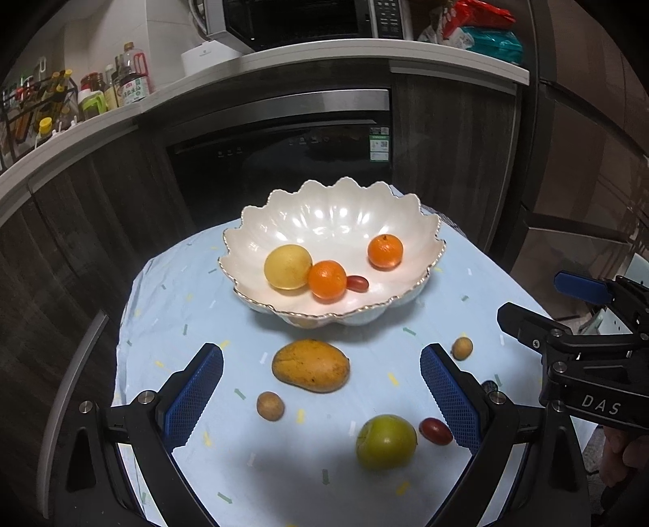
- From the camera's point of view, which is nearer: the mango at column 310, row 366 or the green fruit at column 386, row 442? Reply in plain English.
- Between the mango at column 310, row 366 and the green fruit at column 386, row 442, the one more in the foreground is the green fruit.
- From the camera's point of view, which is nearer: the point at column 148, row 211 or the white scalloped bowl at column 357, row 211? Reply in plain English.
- Between the point at column 148, row 211 and the white scalloped bowl at column 357, row 211, the one more in the foreground is the white scalloped bowl at column 357, row 211.
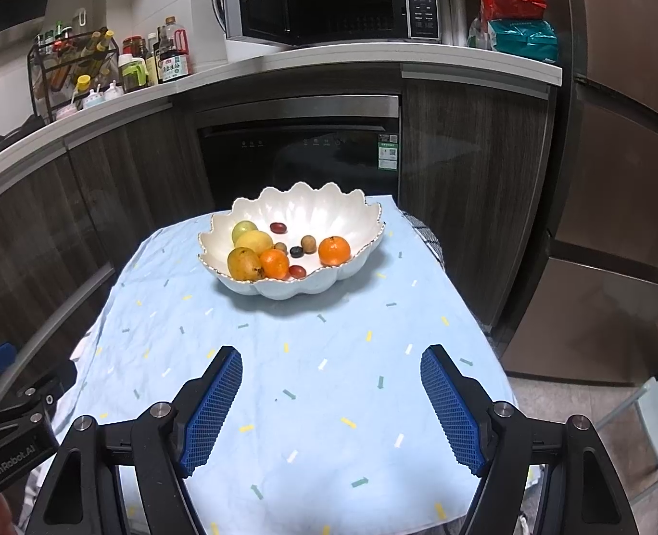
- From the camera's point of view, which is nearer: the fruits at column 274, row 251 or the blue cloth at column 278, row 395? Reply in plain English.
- Between the fruits at column 274, row 251 and the blue cloth at column 278, row 395, the one more in the foreground is the blue cloth.
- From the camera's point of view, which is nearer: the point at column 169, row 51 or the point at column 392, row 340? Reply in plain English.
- Between the point at column 169, row 51 and the point at column 392, row 340, the one more in the foreground is the point at column 392, row 340.
